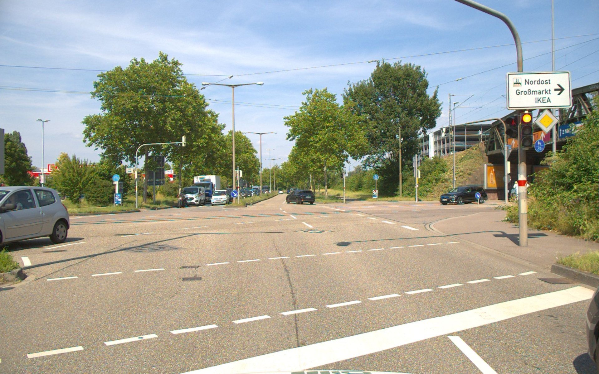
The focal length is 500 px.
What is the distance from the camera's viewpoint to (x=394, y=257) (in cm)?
1057

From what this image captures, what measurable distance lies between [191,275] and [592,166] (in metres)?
13.4

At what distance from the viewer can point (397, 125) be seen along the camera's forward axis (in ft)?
205

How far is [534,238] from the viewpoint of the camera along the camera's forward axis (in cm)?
1400

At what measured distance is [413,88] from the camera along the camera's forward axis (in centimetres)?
6477

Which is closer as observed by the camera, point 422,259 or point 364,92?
point 422,259

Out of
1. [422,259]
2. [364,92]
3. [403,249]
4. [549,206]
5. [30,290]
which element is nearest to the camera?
[30,290]

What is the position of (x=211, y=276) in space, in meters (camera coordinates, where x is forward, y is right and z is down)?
(8.51, -1.57, 1.49)

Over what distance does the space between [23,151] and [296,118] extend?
2942cm

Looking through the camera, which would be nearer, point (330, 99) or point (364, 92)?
point (330, 99)

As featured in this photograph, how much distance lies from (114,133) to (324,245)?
117 feet

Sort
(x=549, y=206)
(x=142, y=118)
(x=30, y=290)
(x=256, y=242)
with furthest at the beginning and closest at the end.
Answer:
(x=142, y=118) → (x=549, y=206) → (x=256, y=242) → (x=30, y=290)

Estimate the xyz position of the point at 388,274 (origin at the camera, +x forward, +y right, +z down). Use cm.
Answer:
(864, 144, 148)

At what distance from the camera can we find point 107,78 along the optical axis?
150 ft

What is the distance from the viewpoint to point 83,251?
38.9 ft

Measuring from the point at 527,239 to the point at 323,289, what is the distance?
8616 mm

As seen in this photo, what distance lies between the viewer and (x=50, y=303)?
256 inches

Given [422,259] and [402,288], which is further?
[422,259]

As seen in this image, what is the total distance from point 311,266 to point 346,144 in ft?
156

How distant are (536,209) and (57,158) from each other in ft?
207

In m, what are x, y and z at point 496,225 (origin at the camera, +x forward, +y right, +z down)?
(18.03, 6.88, 1.41)

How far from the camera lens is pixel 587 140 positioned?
16663mm

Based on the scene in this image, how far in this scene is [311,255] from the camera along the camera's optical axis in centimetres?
1100
